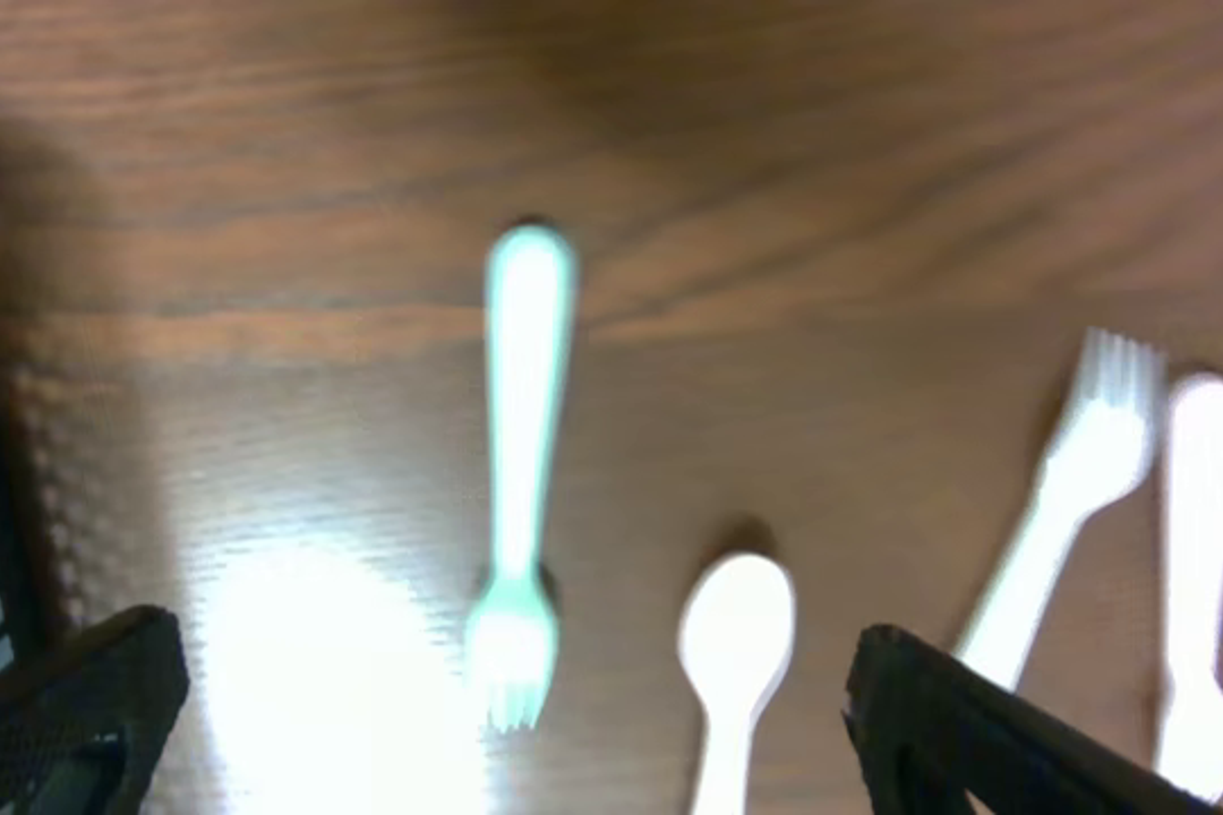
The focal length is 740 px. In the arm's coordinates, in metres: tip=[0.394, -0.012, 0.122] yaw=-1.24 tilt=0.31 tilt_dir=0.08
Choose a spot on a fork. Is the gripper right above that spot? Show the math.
Fork: pixel (533, 259)
Where the gripper would land: (477, 462)
Error right in the picture ≈ 0.017 m
Error up in the picture ≈ 0.061 m
Picture right, in the arm's axes = (cos(yaw), sin(yaw)) = (cos(-1.24), sin(-1.24)) = (0.325, -0.946)
Picture up, in the arm's axes = (-sin(yaw), cos(yaw)) = (0.946, 0.325)
Move = error right × picture right + error up × picture up = 0.017 × (0.325, -0.946) + 0.061 × (0.946, 0.325) = (0.063, 0.004) m
New position = tip + move = (0.394, -0.012) + (0.063, 0.004) = (0.457, -0.008) m
Length of the move = √(0.063² + 0.004²) = 0.063 m
Lined up (within 0.02 m)? 0.063 ≥ 0.02, so no
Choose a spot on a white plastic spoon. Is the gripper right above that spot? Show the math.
White plastic spoon: pixel (1199, 750)
Where the gripper would land: (477, 462)
Error right in the picture ≈ 0.255 m
Error up in the picture ≈ -0.107 m
Picture right, in the arm's axes = (cos(yaw), sin(yaw)) = (cos(-1.24), sin(-1.24)) = (0.325, -0.946)
Picture up, in the arm's axes = (-sin(yaw), cos(yaw)) = (0.946, 0.325)
Move = error right × picture right + error up × picture up = 0.255 × (0.325, -0.946) + (-0.107) × (0.946, 0.325) = (-0.018, -0.276) m
New position = tip + move = (0.394, -0.012) + (-0.018, -0.276) = (0.376, -0.288) m
Length of the move = √((-0.018)² + (-0.276)²) = 0.277 m
Lined up (within 0.02 m)? 0.277 ≥ 0.02, so no
